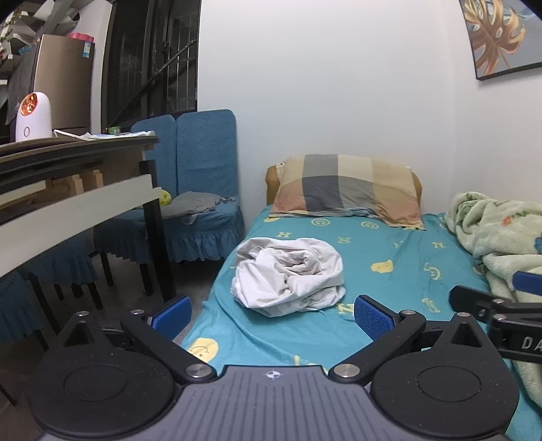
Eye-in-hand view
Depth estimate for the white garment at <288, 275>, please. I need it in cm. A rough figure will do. about 48 cm
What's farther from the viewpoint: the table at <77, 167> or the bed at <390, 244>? the bed
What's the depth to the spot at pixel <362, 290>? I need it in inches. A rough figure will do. about 21 in
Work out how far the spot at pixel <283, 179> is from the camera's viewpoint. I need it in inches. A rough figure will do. about 47 in
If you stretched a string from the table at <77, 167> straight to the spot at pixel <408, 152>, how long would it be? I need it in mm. about 1463 mm
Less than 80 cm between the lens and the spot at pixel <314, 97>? no
